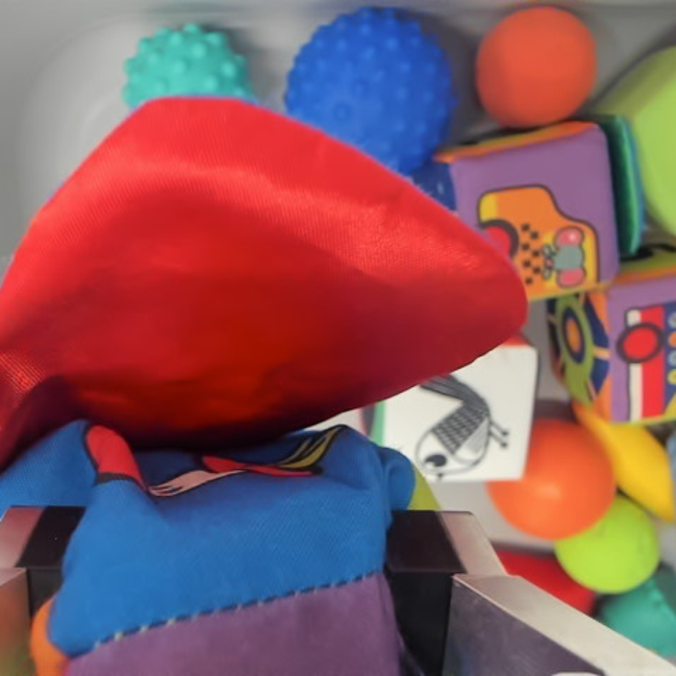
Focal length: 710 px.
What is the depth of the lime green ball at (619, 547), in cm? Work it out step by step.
True size ≈ 5.8 cm
Endpoints: (575, 580), (651, 524)
Apparent size = sqrt((651 - 575)^2 + (580 - 524)^2) = 94 px
Distance = focal length * true size / apparent size = 710 * 5.8 / 94 = 43.8 cm
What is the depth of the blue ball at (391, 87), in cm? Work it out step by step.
True size ≈ 7.8 cm
Endpoints: (307, 43), (449, 118)
Apparent size = sqrt((449 - 307)^2 + (118 - 43)^2) = 161 px
Distance = focal length * true size / apparent size = 710 * 7.8 / 161 = 34.4 cm
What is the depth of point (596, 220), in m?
0.346
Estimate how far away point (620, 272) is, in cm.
37.6
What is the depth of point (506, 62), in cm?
36.2
